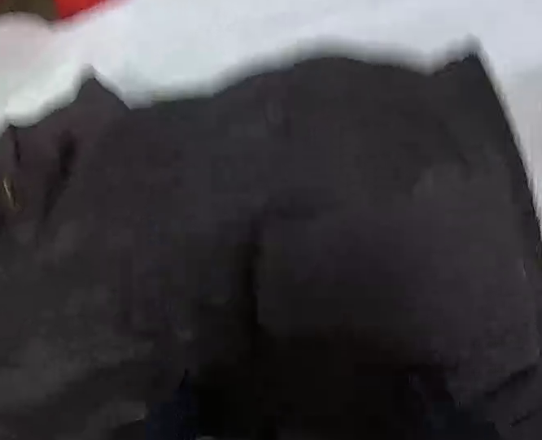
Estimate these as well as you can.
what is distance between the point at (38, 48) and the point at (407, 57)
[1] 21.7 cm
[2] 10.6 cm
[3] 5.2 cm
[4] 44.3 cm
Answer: [4]
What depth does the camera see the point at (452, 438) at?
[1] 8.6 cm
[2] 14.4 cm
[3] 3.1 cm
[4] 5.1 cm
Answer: [1]
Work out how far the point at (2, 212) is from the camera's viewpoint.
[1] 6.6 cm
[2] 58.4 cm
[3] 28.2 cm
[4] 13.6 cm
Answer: [3]
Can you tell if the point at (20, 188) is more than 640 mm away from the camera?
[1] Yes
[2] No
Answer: [2]
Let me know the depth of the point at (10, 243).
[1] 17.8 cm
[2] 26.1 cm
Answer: [2]
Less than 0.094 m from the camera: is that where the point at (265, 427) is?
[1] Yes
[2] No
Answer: [2]
